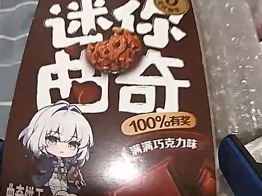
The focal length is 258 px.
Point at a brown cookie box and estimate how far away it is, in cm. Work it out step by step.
Position in the image: (111, 89)
Opposite edges: (13, 97), (210, 106)
Size in pixels = √((210 - 13)² + (106 - 97)²) = 197 px
Actual size ≈ 8.1 cm
Depth = focal length · actual size / size in pixels = 258 · 8.1 / 197 = 10.6 cm
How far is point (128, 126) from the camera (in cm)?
9.5
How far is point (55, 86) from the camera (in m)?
0.104
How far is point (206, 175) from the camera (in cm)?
8.5
